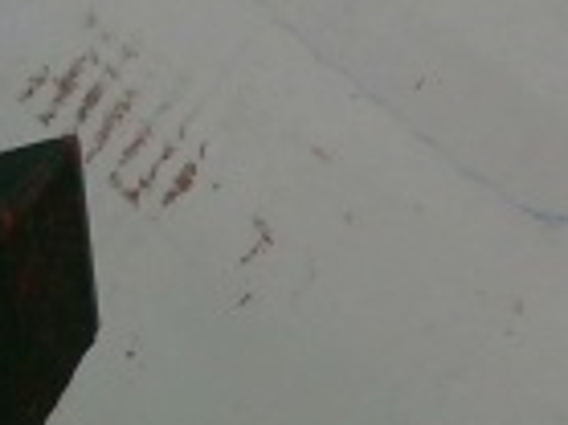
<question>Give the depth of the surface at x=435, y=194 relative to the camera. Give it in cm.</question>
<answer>31.0cm.</answer>
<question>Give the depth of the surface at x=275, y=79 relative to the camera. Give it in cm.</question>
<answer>33.1cm.</answer>
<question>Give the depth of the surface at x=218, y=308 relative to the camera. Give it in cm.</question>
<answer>32.6cm.</answer>
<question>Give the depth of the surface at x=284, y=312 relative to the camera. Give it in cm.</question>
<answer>32.0cm.</answer>
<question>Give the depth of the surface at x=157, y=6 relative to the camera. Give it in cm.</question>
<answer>34.7cm.</answer>
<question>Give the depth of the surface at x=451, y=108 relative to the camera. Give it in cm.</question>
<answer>31.2cm.</answer>
